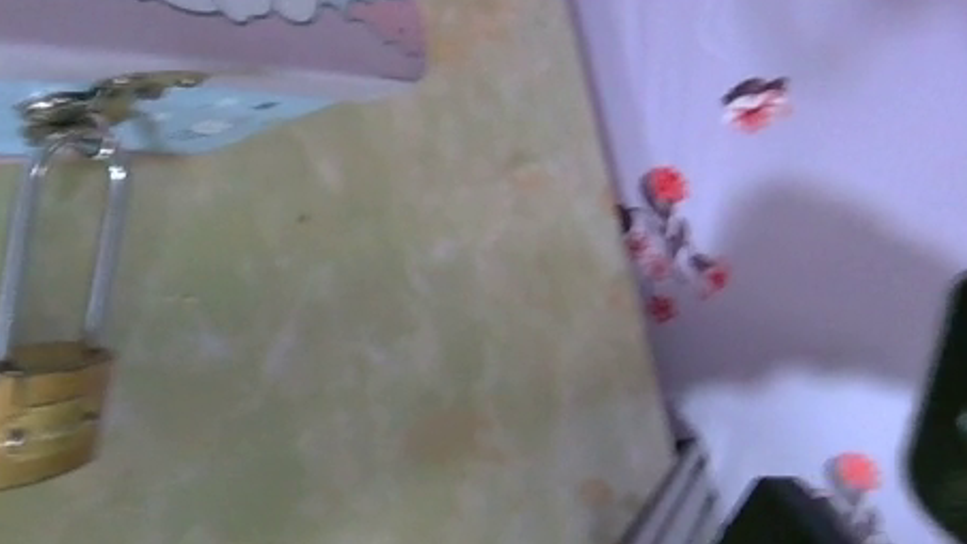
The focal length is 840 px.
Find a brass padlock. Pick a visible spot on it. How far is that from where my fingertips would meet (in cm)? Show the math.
Where the fingertips would meet: at (425, 536), depth ≈ 9.5 cm
Brass padlock: at (35, 408), depth ≈ 16.3 cm
Ahead = object depth - fingertip depth = 16.3 - 9.5 = 6.8 cm
Right of the fingertips ≈ -7.6 cm
Down from the fingertips ≈ -0.4 cm
Total distance = √(ahead² + right² + down²) = √(6.8² + (-7.6)² + (-0.4)²) = 10.2 cm
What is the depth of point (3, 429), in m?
0.159
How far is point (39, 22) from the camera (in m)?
0.115
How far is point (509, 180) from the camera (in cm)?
43.2
